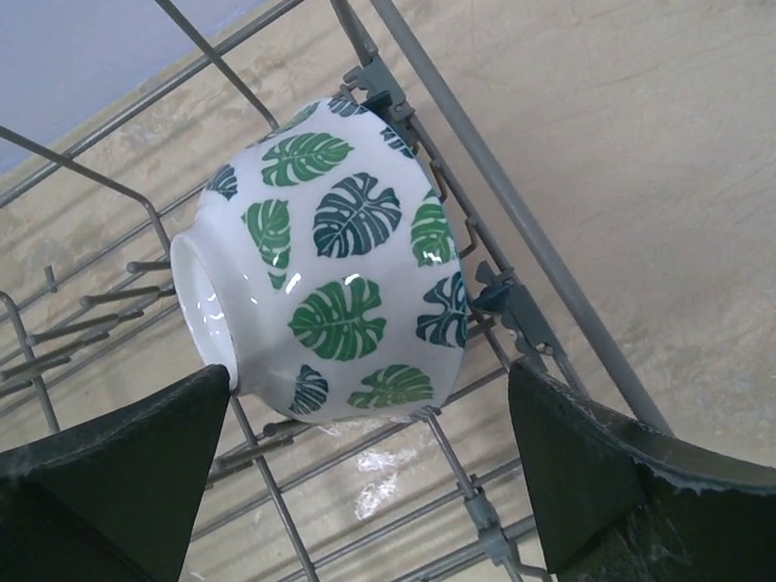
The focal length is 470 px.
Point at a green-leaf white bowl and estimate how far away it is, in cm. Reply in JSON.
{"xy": [317, 269], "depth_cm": 12.1}
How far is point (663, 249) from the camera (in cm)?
24.6
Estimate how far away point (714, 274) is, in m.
0.239
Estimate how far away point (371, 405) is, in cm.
14.4
